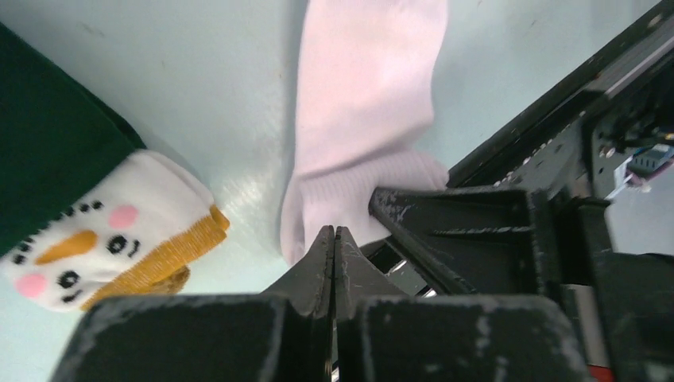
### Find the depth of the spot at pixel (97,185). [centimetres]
Approx. 12.7 cm

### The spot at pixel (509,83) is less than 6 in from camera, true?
No

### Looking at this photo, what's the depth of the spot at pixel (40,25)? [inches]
Approx. 4.8 in

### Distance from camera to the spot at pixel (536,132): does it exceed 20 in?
No

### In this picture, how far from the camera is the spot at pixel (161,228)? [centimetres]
Approx. 14.8 cm

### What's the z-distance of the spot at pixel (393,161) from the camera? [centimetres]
Approx. 19.7 cm

